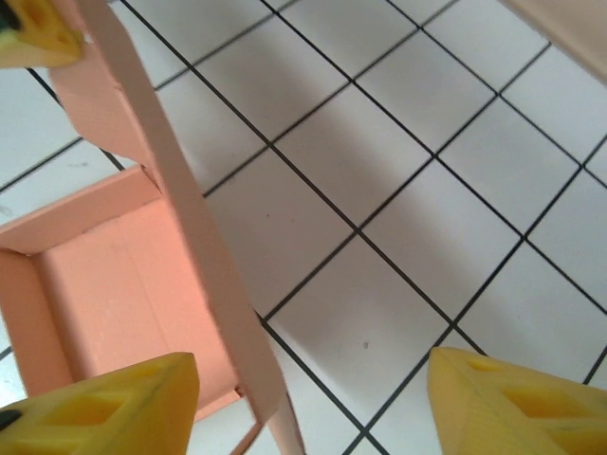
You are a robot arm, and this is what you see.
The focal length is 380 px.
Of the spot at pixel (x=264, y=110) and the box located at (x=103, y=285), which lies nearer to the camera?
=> box located at (x=103, y=285)
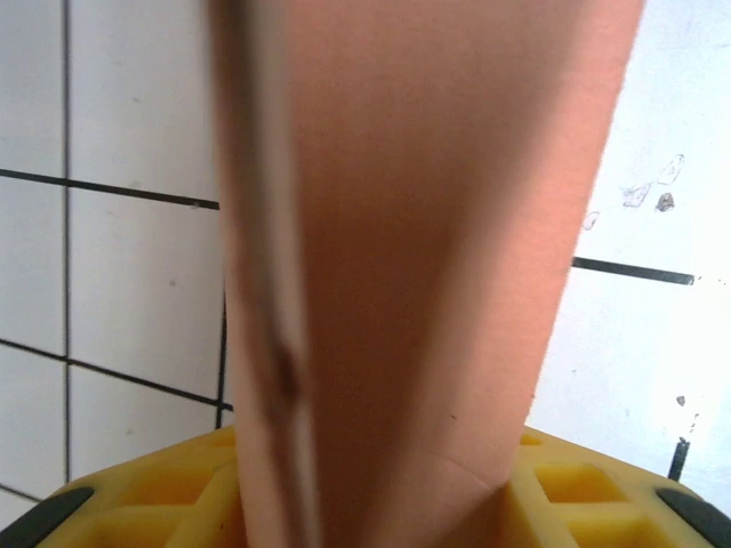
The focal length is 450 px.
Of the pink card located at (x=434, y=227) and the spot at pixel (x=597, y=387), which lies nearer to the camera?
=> pink card located at (x=434, y=227)
